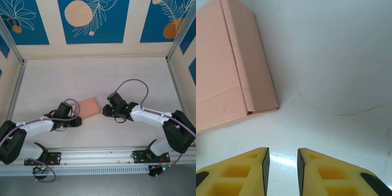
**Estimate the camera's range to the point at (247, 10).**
about 146 millimetres

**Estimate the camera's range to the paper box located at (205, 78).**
about 127 millimetres

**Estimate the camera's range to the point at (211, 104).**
about 126 millimetres

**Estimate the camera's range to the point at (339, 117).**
about 133 millimetres

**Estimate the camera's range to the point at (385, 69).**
about 120 millimetres

